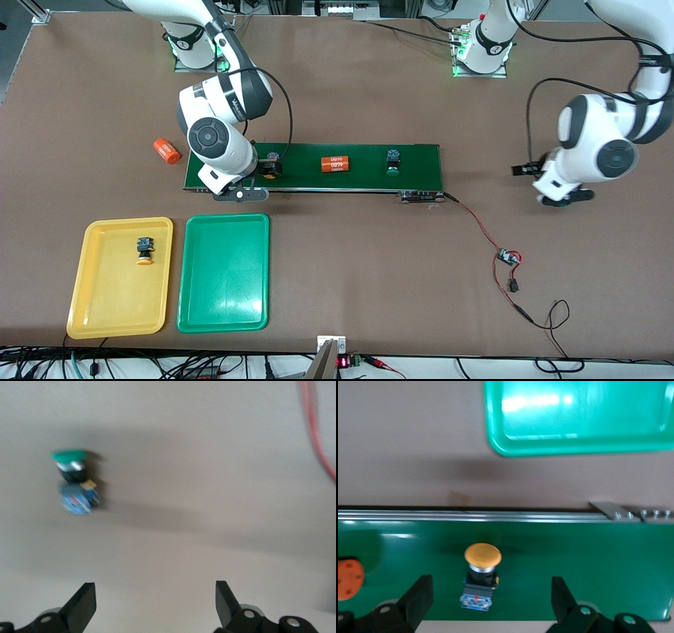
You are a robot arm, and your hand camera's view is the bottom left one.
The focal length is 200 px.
Relative to the end effector, the green button seen at [69, 457] falls on the left.
In the gripper's forward direction, the gap from the tips to the green button seen at [69, 457] measures 84 mm.
